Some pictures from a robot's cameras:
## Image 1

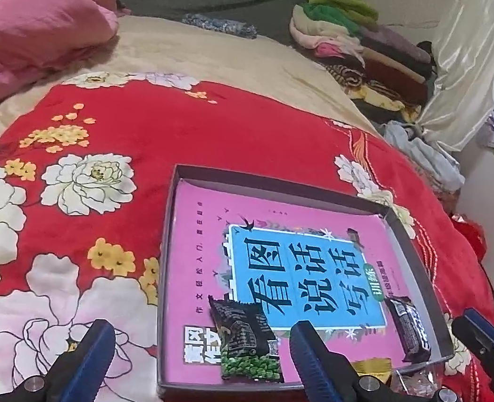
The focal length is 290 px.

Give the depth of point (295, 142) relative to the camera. Approx. 0.504 m.
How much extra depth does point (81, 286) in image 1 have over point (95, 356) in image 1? Approx. 0.125 m.
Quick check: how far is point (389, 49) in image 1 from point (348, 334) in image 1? Approx. 1.869 m.
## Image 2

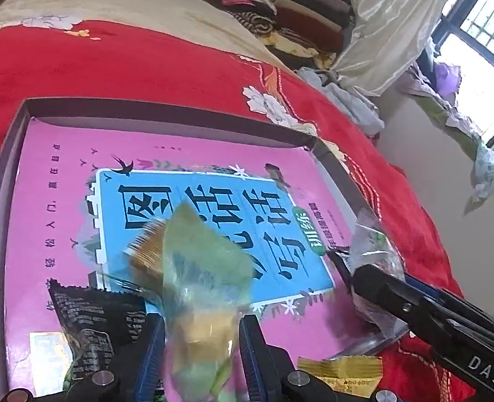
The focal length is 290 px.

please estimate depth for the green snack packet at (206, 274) Approx. 0.129 m.
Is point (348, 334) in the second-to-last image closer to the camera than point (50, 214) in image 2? No.
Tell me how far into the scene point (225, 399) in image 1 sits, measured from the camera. Approx. 0.164 m.
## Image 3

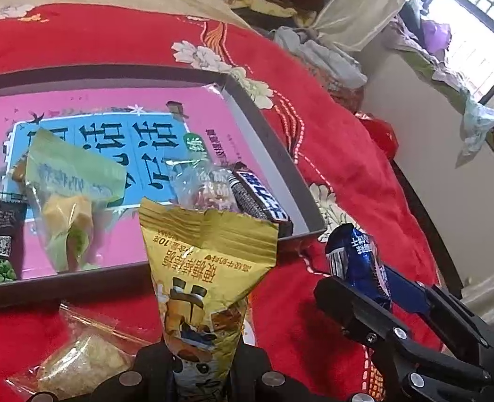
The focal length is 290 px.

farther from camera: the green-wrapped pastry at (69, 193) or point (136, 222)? Point (136, 222).
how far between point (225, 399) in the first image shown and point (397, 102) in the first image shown Approx. 1.895 m.
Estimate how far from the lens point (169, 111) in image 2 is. Approx. 0.240 m.
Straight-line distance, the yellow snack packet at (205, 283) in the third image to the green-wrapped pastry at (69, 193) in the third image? Approx. 0.136 m.
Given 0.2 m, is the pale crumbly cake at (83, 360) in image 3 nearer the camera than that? Yes.
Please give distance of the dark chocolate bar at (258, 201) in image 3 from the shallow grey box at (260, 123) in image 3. Approx. 0.111 m.
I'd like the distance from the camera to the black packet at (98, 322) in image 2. Approx. 0.101 m.
